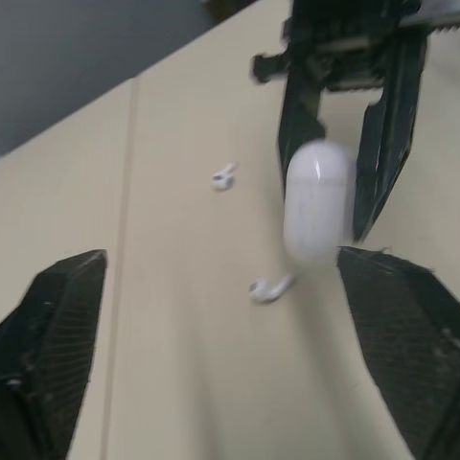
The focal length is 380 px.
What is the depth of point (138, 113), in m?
0.500
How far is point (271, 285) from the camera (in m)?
0.247
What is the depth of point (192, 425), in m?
0.220
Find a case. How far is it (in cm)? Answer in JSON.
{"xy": [319, 201], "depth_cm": 12.9}
